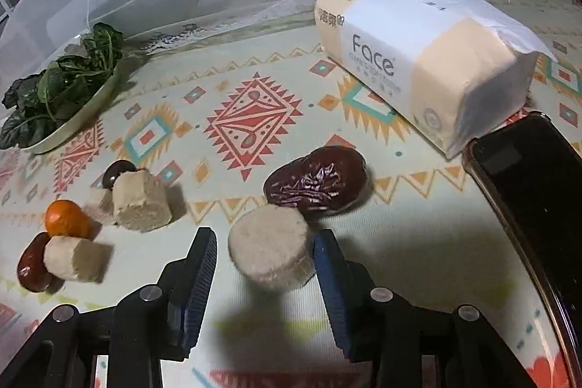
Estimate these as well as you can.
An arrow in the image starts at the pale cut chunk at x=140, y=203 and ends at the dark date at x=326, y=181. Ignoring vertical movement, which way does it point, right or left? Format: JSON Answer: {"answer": "right"}
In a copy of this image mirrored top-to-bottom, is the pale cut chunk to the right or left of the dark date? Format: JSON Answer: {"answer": "left"}
